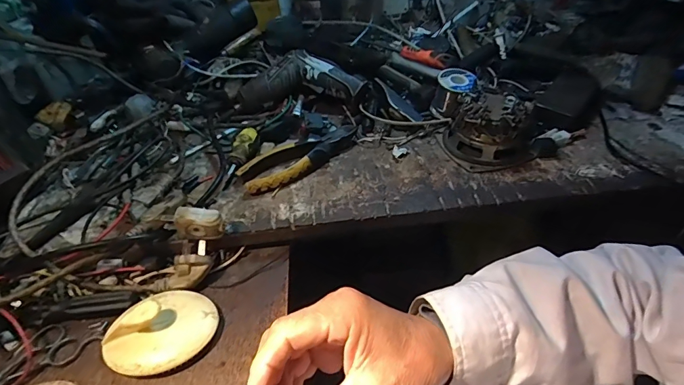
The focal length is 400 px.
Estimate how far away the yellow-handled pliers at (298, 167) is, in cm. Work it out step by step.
Edges: (243, 186), (357, 129)
Actual span across the line of sight ≈ 15.4 cm
Span in the image = √((357 - 243)² + (186 - 129)²) = 127 px
Distance from the camera = focal length × actual span / span in the image = 400 × 15.4 / 127 = 48.5 cm
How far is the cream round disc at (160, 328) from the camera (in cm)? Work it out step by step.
Edges: (103, 361), (216, 305)
Actual span across the line of sight ≈ 10.6 cm
Span in the image = √((216 - 103)² + (361 - 305)²) = 126 px
Distance from the camera = focal length × actual span / span in the image = 400 × 10.6 / 126 = 33.7 cm
